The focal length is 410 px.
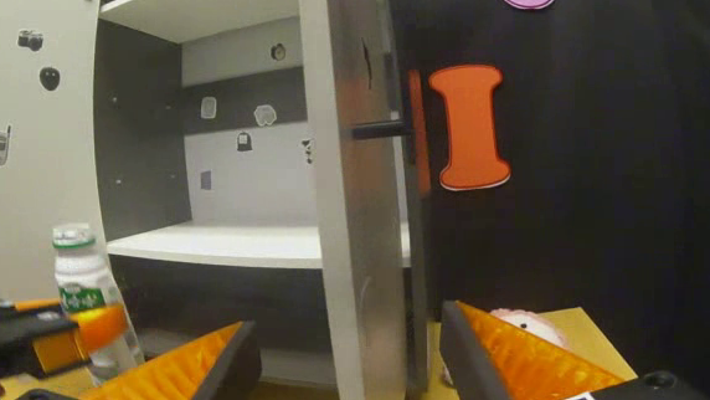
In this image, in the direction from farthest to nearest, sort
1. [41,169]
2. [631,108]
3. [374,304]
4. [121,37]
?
[631,108], [121,37], [41,169], [374,304]

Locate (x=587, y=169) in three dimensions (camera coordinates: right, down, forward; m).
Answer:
(0.575, -0.066, 0.860)

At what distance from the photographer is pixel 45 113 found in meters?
0.450

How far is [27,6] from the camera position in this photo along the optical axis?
369 mm

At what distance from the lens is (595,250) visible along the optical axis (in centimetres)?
88.4

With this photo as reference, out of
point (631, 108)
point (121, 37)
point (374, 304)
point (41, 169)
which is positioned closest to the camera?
point (374, 304)

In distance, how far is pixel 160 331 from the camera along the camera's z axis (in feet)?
2.185

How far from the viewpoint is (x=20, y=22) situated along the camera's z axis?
0.364 m

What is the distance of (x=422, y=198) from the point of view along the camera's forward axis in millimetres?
460

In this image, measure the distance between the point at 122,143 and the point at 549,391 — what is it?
75.9 centimetres

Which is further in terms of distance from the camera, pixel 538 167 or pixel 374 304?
pixel 538 167

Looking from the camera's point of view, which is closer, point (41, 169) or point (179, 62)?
point (41, 169)

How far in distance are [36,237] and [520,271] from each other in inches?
40.22

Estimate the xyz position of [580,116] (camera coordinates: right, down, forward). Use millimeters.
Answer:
(556, -213, 842)

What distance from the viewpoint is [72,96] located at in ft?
1.648

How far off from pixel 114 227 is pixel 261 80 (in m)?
0.454

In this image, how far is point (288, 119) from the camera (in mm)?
788

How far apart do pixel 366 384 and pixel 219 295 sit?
0.721 metres

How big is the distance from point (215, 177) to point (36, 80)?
18.56 inches

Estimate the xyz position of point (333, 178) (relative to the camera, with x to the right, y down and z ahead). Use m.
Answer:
(-0.011, -0.012, 0.203)

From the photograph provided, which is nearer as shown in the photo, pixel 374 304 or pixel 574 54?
pixel 374 304

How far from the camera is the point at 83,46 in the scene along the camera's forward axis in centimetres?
50.7

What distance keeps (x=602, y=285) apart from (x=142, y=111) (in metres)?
1.192
